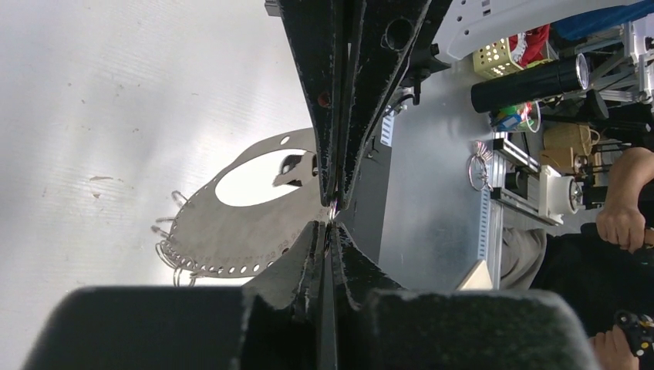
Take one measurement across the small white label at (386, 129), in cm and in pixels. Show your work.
Real span ~ 5.6 cm
Edges: (385, 145), (388, 114)
Apparent span = sqrt((388 - 385)**2 + (145 - 114)**2) = 31 px
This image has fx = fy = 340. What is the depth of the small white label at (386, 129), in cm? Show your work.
Depth = focal length * real span / apparent span = 340 * 5.6 / 31 = 61.4 cm
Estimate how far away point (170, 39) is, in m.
0.352
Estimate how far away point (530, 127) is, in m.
0.772
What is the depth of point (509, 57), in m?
0.716
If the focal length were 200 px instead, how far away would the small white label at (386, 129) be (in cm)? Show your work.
Depth = focal length * real span / apparent span = 200 * 5.6 / 31 = 36.1 cm
